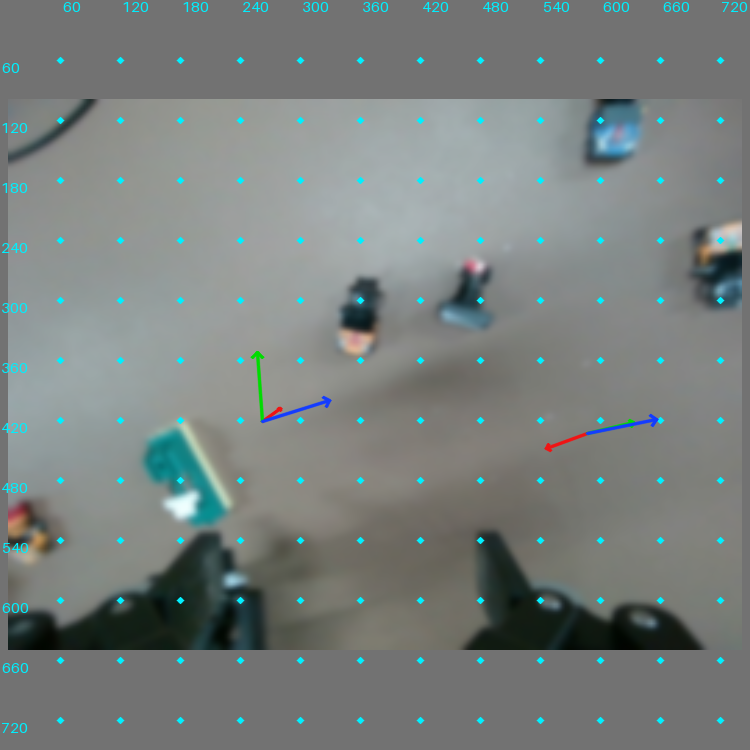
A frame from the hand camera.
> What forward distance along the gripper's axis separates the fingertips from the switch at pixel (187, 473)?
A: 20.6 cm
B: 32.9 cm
B
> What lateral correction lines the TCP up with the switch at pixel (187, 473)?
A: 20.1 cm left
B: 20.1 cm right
A
